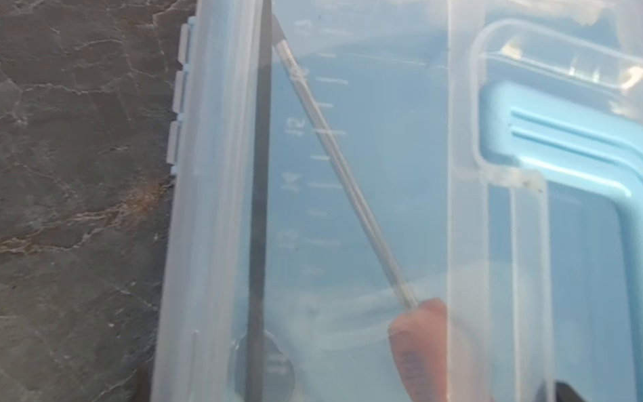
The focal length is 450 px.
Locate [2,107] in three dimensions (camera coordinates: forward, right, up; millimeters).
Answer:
(174, -121, 34)

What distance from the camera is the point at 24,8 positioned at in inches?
7.05

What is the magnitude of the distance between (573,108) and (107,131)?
17.0 cm

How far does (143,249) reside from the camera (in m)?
0.191

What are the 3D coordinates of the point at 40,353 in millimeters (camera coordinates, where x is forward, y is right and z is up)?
(174, -102, -51)

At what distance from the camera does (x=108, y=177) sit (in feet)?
0.615

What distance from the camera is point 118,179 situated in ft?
0.619

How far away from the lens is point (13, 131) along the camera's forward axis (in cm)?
17.5

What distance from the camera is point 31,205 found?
17.6cm

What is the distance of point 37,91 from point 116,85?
2.8cm

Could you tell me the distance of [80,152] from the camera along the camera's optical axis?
0.602 feet

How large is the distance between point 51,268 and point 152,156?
2.12 inches

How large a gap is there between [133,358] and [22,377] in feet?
0.120

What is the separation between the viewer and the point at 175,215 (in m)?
0.194

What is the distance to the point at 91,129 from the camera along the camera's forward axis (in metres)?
0.186

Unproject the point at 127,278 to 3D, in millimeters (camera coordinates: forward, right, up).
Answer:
(188, -77, -28)

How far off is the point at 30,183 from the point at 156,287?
0.198ft

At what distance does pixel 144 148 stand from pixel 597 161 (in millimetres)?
166
